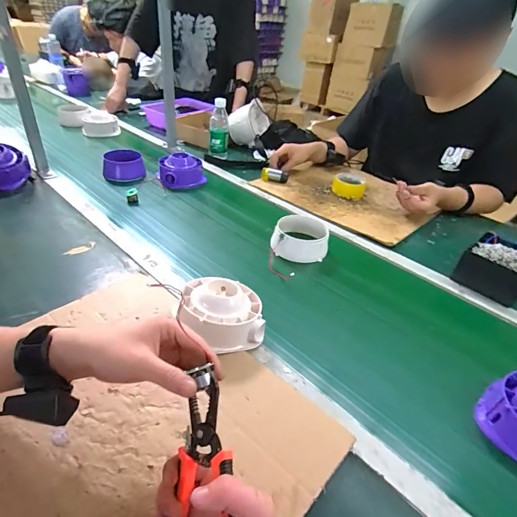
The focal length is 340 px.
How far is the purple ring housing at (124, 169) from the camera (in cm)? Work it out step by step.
Opposite edges: (102, 167), (145, 167)
Physical span ≈ 12.7 cm
Span in the image = 145 - 102 = 43 px
Distance from the camera = focal length · physical span / span in the image = 340 · 12.7 / 43 = 100.4 cm
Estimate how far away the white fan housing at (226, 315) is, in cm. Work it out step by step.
Opposite edges: (177, 316), (262, 316)
Physical span ≈ 13.4 cm
Span in the image = 262 - 177 = 85 px
Distance from the camera = focal length · physical span / span in the image = 340 · 13.4 / 85 = 53.6 cm
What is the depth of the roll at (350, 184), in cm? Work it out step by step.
Opposite edges: (331, 186), (365, 186)
Physical span ≈ 10.2 cm
Span in the image = 365 - 331 = 34 px
Distance from the camera = focal length · physical span / span in the image = 340 · 10.2 / 34 = 102.0 cm
